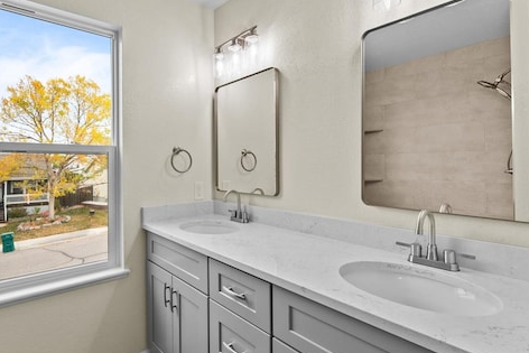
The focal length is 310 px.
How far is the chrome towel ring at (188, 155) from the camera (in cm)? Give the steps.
Endpoints: (178, 146), (178, 173)
Actual span: about 19.7 cm
Span in the image = 173 - 146 = 27 px
Depth = focal length * actual span / span in the image = 310 * 19.7 / 27 = 226.2 cm
